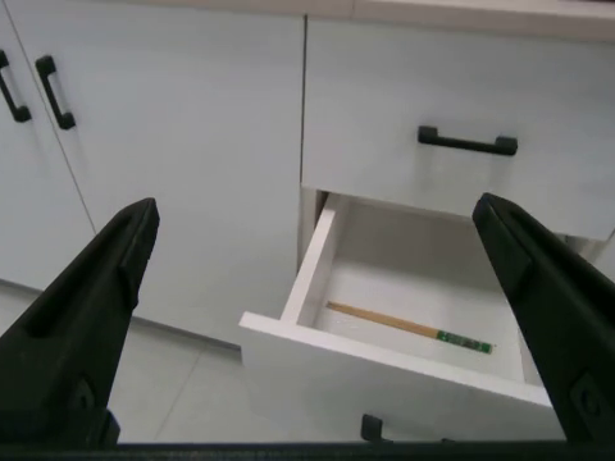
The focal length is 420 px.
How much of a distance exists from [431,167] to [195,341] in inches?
26.78

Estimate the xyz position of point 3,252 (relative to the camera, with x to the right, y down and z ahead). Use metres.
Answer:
(-0.647, 0.048, 0.867)

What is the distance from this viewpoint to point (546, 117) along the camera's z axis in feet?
1.460

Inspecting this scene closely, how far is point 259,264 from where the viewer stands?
0.685 meters

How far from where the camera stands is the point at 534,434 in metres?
0.392

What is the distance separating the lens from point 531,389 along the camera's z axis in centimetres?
37.2

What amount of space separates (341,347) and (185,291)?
1.532 feet

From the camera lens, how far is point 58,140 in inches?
24.69

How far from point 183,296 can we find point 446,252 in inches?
19.02

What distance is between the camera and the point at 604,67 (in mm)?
405

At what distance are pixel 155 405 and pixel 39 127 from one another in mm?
572

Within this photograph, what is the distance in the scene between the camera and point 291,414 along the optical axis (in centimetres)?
47.8

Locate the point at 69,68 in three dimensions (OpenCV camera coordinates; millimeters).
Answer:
(-313, -213, 544)

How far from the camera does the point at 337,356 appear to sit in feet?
1.301

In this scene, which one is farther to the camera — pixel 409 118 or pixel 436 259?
pixel 436 259

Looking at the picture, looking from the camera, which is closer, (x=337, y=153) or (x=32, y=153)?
(x=337, y=153)

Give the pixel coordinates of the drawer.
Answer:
(310, 277)

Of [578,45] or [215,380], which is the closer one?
[578,45]
